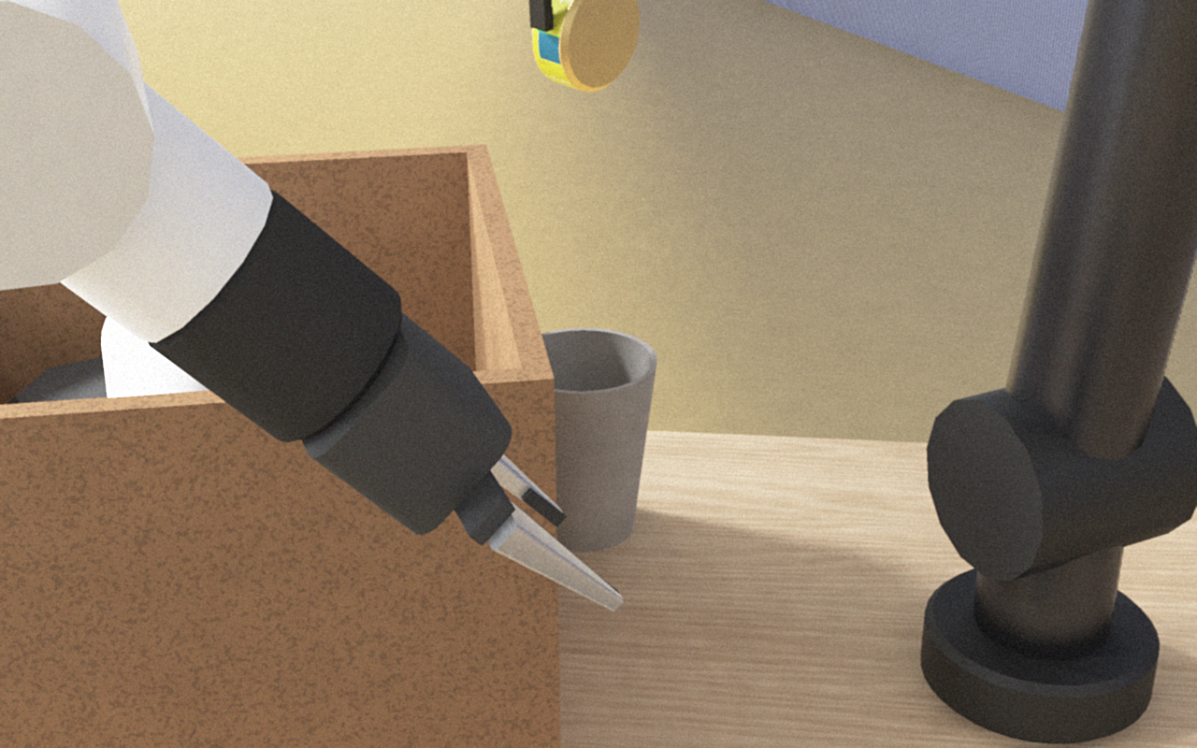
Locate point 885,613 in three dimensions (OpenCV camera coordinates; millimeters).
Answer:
(156, 131, 908)

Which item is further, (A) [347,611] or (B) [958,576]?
(B) [958,576]

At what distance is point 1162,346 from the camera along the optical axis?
735mm

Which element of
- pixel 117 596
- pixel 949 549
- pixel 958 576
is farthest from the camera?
pixel 949 549

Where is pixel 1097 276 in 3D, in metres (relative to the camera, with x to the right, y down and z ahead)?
(0.213, -0.042, 0.711)

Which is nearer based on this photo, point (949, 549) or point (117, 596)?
point (117, 596)

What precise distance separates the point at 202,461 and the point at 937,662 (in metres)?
0.382

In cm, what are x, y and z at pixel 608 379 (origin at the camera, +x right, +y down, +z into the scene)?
(0.6, 0.3, 98.5)

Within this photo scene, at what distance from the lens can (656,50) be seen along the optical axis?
14.464 ft

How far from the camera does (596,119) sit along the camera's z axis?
12.719ft

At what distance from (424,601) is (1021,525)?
274mm

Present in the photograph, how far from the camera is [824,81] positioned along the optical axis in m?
4.141

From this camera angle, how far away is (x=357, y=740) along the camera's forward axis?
2.425 ft

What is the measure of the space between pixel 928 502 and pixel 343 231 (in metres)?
0.387

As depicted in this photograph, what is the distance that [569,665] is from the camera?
34.14 inches

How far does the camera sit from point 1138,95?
2.188 feet

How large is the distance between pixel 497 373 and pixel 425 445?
0.636 ft

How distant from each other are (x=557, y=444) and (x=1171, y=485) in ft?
1.072

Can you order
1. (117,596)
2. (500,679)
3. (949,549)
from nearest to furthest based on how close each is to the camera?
1. (117,596)
2. (500,679)
3. (949,549)

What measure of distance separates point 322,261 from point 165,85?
385.4cm

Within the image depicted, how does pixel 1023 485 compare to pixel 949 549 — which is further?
pixel 949 549

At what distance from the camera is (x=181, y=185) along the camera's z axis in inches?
17.57

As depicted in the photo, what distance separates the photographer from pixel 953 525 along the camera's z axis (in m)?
0.811
